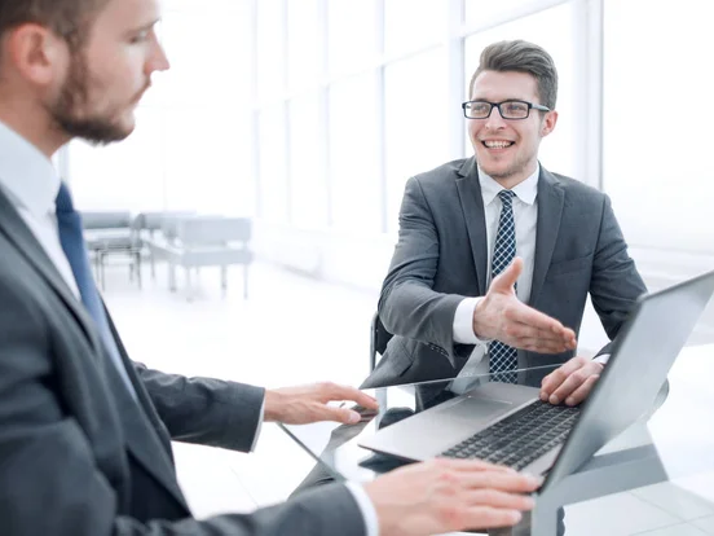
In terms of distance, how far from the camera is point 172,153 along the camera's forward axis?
12209 millimetres

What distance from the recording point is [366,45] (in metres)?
7.57

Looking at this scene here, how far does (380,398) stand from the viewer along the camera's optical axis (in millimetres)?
1333

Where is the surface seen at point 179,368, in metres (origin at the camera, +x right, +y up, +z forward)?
(-1.09, -0.62, 4.49)

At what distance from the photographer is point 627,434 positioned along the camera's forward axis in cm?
116

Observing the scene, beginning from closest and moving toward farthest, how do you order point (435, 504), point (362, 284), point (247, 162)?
1. point (435, 504)
2. point (362, 284)
3. point (247, 162)

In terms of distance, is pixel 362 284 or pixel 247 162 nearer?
pixel 362 284

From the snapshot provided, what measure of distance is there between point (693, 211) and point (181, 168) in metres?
9.98

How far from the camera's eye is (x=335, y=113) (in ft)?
27.9

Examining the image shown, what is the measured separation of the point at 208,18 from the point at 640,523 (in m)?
11.9

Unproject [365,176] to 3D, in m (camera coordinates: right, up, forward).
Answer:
(0.09, 0.97, 7.77)

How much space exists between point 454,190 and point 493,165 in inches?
4.6

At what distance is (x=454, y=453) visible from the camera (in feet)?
3.18

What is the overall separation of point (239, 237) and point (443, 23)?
3.26 m

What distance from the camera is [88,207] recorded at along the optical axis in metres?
11.9

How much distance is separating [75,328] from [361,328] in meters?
5.04

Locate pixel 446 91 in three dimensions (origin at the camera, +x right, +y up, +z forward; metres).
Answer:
(0.72, 1.41, 5.81)

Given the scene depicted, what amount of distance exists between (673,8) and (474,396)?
9.71 ft

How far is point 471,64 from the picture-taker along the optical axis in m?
5.60

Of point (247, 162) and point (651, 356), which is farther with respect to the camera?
point (247, 162)

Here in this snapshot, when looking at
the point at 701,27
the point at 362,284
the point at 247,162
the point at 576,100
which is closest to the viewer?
the point at 701,27

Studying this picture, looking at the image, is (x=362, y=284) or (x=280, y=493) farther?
(x=362, y=284)

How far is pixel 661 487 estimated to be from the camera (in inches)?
43.4
